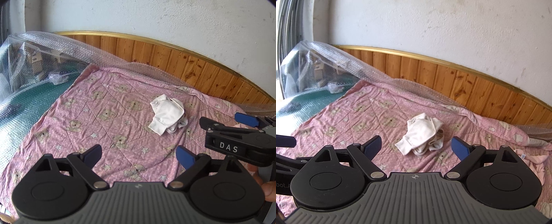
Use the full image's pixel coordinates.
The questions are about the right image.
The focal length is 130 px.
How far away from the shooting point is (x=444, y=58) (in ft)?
1.763

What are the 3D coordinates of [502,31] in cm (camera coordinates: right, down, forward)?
(34.5, -31.4, 36.7)

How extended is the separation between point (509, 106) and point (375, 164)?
0.634 metres

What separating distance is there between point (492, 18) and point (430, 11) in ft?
0.861

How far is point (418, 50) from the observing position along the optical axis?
55.8cm

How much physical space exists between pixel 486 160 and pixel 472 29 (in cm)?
52.4

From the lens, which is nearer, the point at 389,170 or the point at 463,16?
the point at 389,170

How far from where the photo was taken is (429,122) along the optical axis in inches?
19.02

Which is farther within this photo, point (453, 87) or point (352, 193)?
point (453, 87)

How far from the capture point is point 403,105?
625mm

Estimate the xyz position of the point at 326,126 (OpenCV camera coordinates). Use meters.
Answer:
(-0.379, 0.073, 0.442)

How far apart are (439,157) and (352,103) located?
0.477m

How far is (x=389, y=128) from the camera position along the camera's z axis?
49.4cm

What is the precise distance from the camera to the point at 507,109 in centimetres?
52.6

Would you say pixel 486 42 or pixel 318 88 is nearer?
pixel 486 42

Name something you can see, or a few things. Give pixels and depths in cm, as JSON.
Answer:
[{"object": "crumpled white cloth garment", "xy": [422, 136], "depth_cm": 42.2}]

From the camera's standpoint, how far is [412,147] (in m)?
0.407

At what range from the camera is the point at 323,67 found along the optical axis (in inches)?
23.63
